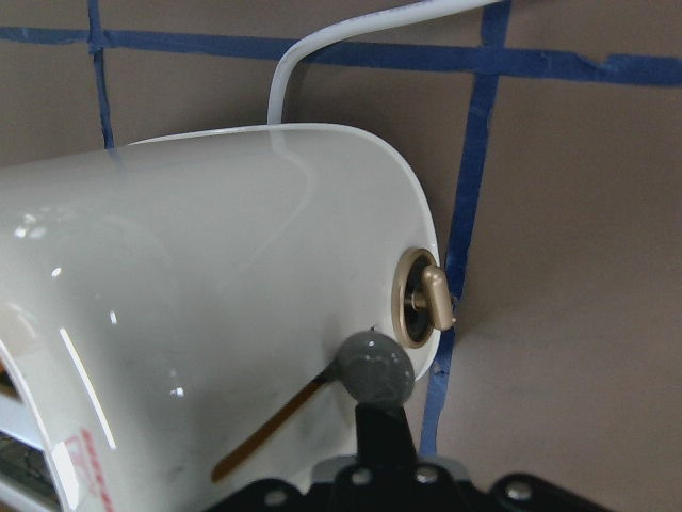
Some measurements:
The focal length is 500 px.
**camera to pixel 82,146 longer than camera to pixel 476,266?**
Yes

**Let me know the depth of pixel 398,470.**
Depth: 4.6 inches.

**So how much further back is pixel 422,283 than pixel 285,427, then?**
Around 2.3 inches, I think.

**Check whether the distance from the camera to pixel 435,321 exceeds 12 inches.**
No

